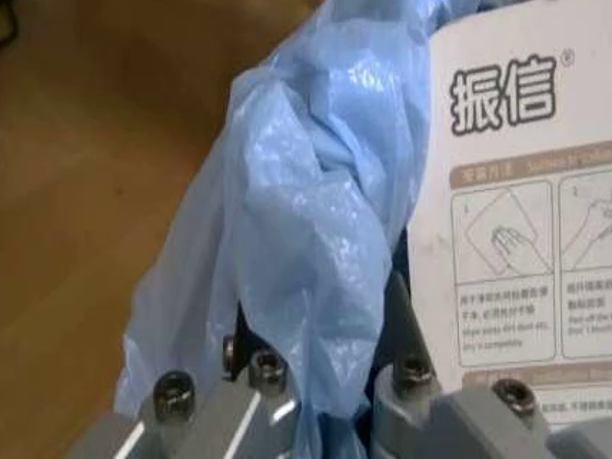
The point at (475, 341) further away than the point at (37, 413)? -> No.
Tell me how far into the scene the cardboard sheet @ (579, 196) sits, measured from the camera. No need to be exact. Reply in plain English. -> From the viewpoint of this photo, the cardboard sheet @ (579, 196) is 10 cm away.
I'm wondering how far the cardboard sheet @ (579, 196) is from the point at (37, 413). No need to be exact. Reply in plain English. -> From the point at (37, 413) to the cardboard sheet @ (579, 196) it is 62 cm.
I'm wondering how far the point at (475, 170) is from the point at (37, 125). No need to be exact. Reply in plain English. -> From the point at (37, 125) to the point at (475, 170) it is 81 cm.
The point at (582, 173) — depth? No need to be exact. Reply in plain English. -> The z-distance from the camera to the point at (582, 173) is 10 cm.
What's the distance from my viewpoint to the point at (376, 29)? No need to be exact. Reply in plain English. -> The point at (376, 29) is at a depth of 11 cm.
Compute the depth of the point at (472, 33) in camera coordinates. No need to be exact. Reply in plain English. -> The camera's distance to the point at (472, 33) comes out to 11 cm.
